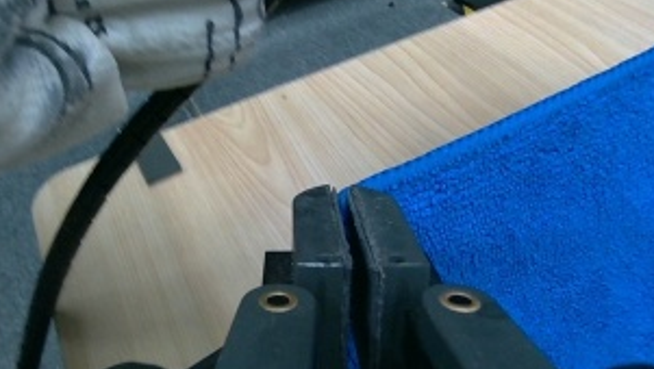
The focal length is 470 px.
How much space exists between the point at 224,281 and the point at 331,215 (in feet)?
0.463

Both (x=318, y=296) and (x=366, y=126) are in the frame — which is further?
(x=366, y=126)

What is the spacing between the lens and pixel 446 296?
71mm

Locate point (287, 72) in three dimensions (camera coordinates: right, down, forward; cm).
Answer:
(-10.4, -29.3, 124.4)

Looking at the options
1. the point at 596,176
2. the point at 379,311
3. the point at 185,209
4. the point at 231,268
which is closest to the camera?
the point at 379,311

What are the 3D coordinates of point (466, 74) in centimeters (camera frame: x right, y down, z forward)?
(9.0, -7.2, 31.6)

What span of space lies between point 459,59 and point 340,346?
0.289 metres

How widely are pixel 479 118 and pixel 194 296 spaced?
19.2 cm

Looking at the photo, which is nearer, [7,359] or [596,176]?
[596,176]

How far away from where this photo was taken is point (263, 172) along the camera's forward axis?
0.265 meters

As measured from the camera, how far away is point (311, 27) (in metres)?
1.377

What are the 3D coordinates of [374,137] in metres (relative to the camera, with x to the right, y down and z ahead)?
(0.028, -0.027, 0.280)

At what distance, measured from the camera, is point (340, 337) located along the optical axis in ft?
0.251

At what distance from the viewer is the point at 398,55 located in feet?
1.090

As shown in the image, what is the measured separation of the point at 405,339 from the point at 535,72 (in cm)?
28.7

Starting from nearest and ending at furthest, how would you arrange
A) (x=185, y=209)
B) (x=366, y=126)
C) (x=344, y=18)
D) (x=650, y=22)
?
(x=185, y=209) → (x=366, y=126) → (x=650, y=22) → (x=344, y=18)

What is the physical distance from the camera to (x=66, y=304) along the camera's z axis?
0.212 meters

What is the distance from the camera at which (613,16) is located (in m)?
0.357

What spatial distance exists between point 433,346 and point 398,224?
0.028m

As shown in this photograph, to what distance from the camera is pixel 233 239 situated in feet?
0.771

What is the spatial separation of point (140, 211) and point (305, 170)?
0.303 ft

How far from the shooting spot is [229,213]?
0.246m
